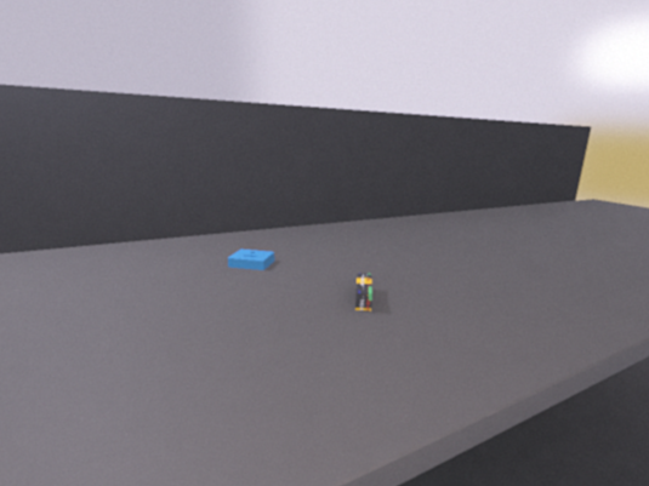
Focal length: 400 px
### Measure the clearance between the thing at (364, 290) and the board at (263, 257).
6.4 inches.

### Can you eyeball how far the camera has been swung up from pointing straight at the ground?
74 degrees.

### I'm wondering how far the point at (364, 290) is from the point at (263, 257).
8.6 inches.

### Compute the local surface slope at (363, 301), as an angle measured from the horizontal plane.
90 degrees.

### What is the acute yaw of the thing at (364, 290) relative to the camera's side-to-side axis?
84 degrees.

